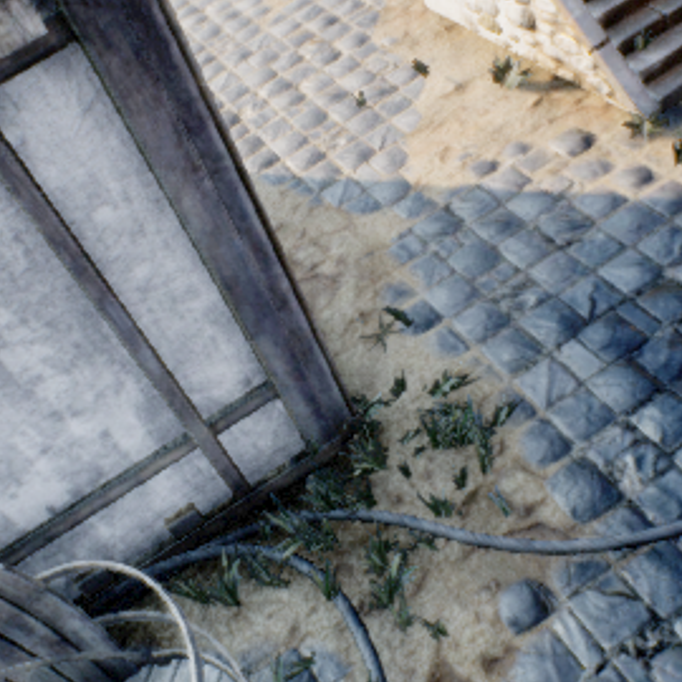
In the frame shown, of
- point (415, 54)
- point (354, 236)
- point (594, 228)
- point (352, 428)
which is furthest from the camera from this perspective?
point (415, 54)

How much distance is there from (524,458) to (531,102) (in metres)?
2.63

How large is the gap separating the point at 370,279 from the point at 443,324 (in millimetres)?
581

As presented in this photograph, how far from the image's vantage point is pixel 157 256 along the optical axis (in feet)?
9.30

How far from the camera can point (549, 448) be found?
3.76m

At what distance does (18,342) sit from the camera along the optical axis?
276 centimetres

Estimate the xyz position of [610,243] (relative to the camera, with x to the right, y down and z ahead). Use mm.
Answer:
(1411, -530, 4404)

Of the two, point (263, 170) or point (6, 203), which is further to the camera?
point (263, 170)

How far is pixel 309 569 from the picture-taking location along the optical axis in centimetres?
363

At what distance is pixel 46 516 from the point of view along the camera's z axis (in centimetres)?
334

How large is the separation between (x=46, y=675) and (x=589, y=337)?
2.89m

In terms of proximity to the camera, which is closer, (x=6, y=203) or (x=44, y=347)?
(x=6, y=203)

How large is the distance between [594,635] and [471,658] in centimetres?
48

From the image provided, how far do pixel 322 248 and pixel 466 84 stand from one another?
1691 millimetres

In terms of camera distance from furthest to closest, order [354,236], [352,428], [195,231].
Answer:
[354,236], [352,428], [195,231]

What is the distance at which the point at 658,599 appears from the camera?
326 centimetres

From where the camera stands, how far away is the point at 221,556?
12.4 feet

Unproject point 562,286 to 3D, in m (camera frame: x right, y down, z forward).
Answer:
(1.13, -0.30, 4.31)

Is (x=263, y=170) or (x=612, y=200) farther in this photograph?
(x=263, y=170)

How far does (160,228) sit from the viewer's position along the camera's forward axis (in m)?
2.77

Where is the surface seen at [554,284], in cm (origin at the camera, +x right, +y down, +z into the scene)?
(110, -31, 433)

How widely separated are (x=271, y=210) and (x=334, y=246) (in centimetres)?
64

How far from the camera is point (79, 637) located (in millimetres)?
3313
